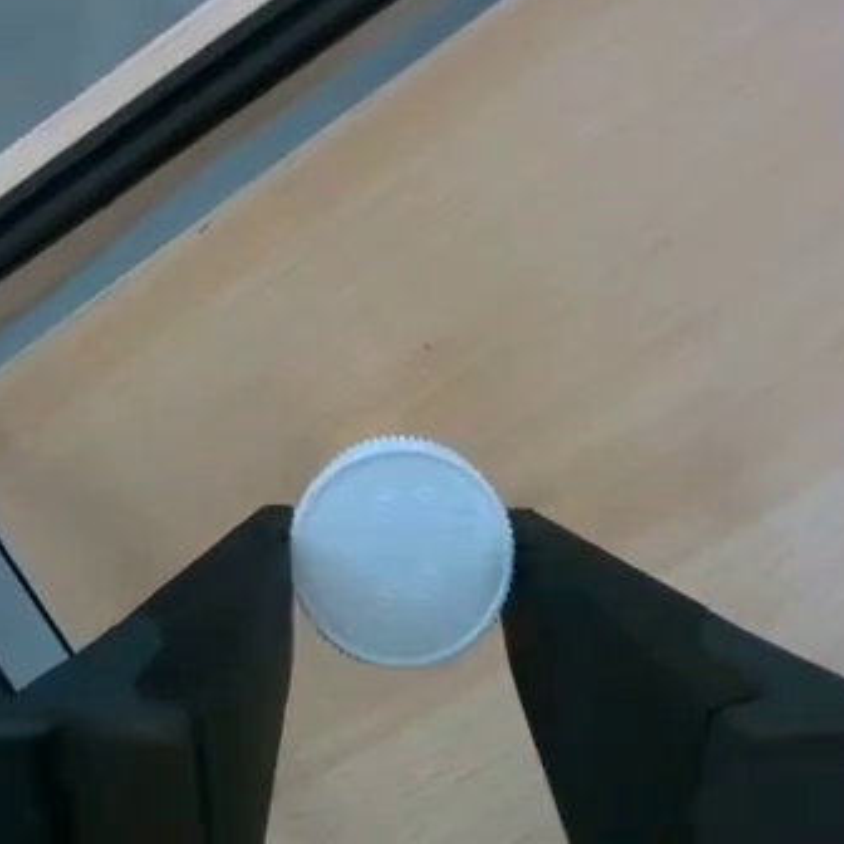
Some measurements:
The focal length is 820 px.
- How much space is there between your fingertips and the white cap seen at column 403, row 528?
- 1.4 centimetres.
